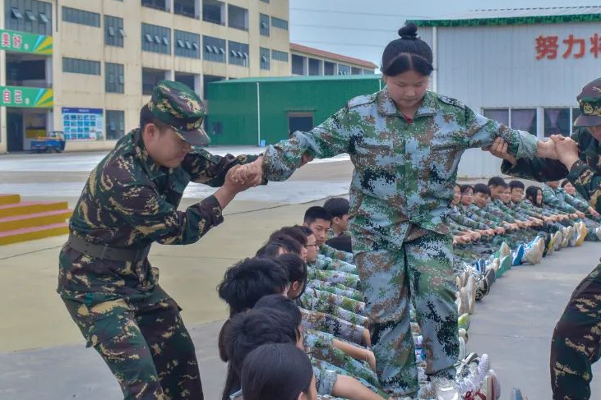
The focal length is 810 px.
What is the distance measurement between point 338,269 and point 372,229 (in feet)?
8.28

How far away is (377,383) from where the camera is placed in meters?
4.04

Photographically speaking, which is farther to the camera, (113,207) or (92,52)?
(92,52)

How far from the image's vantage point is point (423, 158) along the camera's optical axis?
379 centimetres

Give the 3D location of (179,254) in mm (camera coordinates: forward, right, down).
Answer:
(9461, -1379, 618)

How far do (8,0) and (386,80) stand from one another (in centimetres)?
4232

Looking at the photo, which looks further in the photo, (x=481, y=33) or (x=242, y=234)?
(x=481, y=33)

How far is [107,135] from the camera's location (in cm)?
4963

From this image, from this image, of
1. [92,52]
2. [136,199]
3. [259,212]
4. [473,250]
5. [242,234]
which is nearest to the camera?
[136,199]

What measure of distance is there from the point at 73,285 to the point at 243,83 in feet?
175

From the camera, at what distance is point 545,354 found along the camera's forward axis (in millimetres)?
5331

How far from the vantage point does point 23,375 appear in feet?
16.5

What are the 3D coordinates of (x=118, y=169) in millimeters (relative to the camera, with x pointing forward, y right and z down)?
(3508, -769, -131)

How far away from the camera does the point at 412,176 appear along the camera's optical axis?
3.80 metres

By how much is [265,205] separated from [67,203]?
3.77m

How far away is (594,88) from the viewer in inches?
131

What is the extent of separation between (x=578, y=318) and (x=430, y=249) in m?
0.73

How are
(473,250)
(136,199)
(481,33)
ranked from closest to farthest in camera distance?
(136,199), (473,250), (481,33)

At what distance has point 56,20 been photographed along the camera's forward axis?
45.1 m

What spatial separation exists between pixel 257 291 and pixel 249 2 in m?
60.2

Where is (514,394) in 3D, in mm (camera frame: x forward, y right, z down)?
(3641, 963, 878)

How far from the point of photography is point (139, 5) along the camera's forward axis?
51.2 meters

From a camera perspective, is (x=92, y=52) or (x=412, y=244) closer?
(x=412, y=244)
